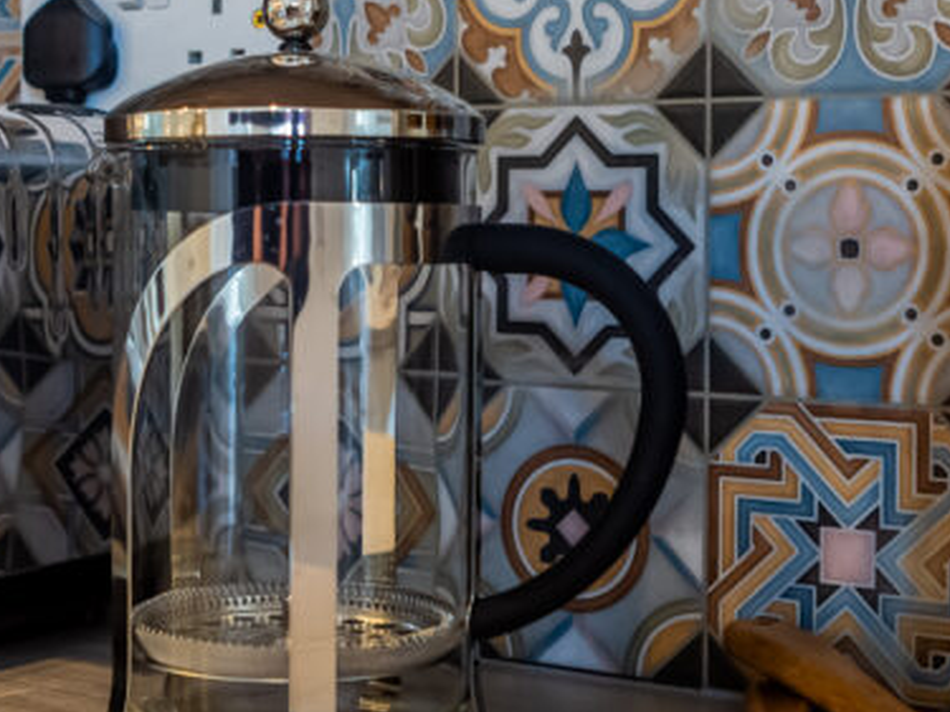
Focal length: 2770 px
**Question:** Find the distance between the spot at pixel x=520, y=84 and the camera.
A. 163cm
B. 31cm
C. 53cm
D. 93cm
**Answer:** D

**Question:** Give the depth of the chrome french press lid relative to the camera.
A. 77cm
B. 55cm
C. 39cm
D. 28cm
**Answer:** A

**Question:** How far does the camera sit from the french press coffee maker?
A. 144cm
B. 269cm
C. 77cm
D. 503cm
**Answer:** C

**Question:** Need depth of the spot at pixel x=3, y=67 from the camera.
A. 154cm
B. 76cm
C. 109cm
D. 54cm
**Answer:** C

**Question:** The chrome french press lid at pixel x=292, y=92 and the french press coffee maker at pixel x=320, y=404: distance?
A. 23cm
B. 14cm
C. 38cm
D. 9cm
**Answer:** D

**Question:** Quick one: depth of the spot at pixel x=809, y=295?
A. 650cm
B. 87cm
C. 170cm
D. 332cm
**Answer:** B

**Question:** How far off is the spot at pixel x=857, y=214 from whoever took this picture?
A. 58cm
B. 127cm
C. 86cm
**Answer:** C

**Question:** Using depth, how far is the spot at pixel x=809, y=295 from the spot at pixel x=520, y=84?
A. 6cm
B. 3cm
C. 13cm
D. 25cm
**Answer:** C

